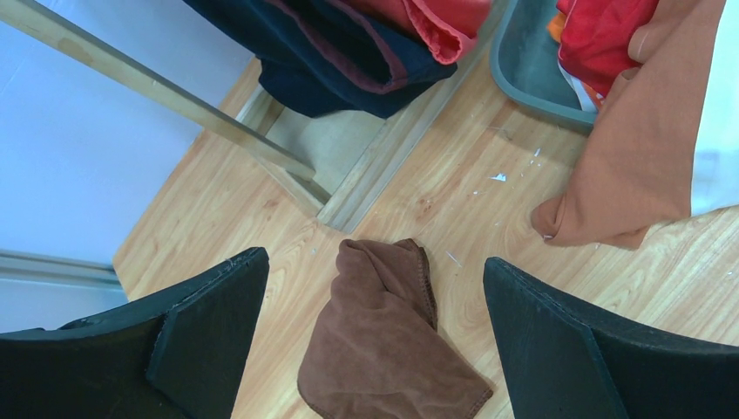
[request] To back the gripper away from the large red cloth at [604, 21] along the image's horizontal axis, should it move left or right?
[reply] left
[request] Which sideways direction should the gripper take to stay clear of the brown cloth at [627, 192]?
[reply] left
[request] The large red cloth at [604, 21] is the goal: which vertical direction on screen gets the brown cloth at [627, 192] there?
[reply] up
